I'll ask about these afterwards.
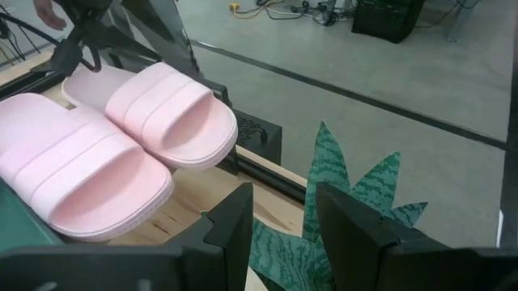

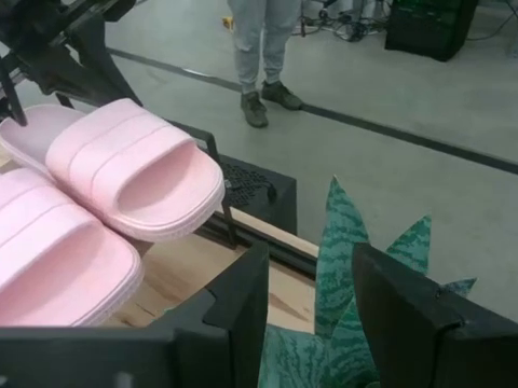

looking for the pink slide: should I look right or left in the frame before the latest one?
Left.
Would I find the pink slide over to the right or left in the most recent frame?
Left.
